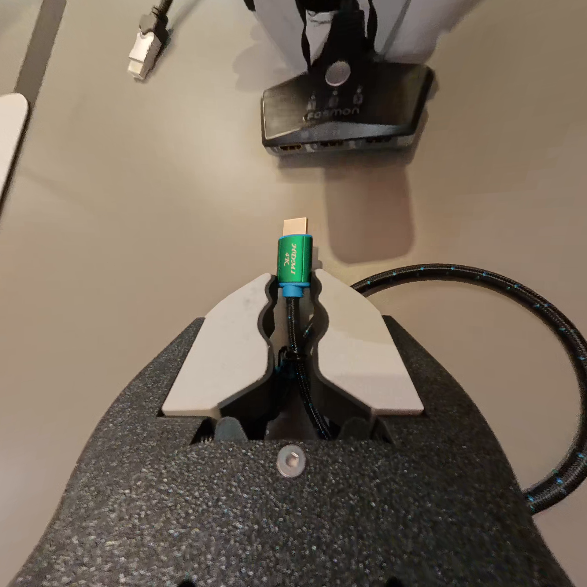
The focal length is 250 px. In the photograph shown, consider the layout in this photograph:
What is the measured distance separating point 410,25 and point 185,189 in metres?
0.189

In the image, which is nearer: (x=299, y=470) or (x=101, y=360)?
(x=299, y=470)

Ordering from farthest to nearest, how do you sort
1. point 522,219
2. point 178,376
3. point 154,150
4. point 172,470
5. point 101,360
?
point 154,150 → point 101,360 → point 522,219 → point 178,376 → point 172,470

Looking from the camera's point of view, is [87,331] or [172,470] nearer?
[172,470]

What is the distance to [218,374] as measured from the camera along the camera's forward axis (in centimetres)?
7.2

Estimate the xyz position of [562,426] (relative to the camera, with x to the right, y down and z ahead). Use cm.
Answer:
(11.8, 5.8, 10.8)

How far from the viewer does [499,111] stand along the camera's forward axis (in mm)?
138

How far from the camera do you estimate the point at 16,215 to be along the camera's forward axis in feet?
0.782

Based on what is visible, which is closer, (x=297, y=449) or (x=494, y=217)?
(x=297, y=449)

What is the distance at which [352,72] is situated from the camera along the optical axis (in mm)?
140

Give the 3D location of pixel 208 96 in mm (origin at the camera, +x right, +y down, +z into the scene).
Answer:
(-69, -160, 200)

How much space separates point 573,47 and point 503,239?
0.376 ft

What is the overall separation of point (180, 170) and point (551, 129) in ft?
0.768

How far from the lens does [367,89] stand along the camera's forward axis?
0.138 metres

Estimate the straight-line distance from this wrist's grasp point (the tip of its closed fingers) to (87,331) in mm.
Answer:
169

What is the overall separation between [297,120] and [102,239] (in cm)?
17.9

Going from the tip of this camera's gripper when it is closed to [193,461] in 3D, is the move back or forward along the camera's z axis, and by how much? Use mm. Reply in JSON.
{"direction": "back", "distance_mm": 94}

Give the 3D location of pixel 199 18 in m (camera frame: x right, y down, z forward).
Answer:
(-0.083, -0.244, 0.218)

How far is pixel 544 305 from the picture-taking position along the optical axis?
0.113 meters

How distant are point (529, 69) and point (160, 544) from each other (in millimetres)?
246

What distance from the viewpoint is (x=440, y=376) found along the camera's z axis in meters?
0.071

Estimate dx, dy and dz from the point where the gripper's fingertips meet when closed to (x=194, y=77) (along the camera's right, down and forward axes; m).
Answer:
(-0.083, -0.172, 0.064)

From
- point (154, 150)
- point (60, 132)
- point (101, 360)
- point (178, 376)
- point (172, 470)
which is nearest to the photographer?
point (172, 470)

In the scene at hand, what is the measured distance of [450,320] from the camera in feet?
0.415

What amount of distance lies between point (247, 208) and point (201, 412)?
141mm

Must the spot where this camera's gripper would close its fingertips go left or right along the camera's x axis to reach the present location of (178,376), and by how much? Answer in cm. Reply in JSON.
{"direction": "left", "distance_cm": 3.3}

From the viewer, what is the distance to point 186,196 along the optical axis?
18.8 centimetres
